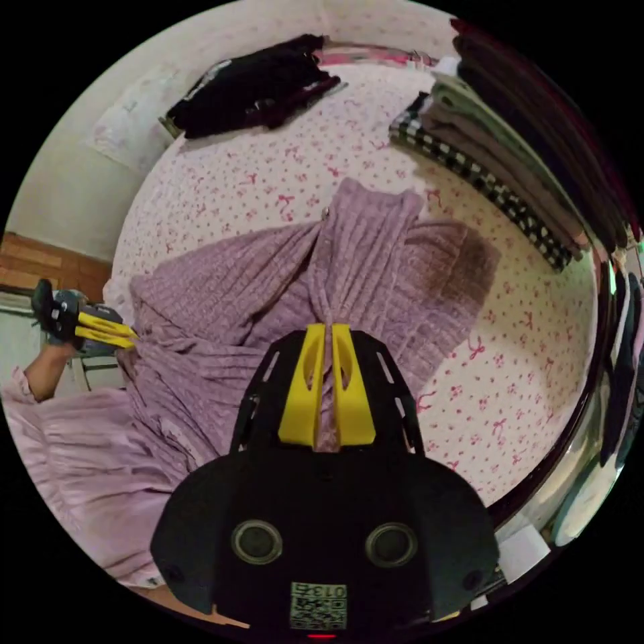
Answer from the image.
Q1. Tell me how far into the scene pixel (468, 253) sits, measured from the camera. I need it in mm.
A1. Estimated at 177 mm.

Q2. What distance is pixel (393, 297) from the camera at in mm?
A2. It's 186 mm away.

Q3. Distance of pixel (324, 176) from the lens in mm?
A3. Close to 212 mm.

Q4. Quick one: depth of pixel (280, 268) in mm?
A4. I'd estimate 196 mm.

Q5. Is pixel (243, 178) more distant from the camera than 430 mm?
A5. No

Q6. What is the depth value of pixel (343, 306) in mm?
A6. Close to 184 mm.

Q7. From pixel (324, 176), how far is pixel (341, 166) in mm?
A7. I'd say 32 mm.

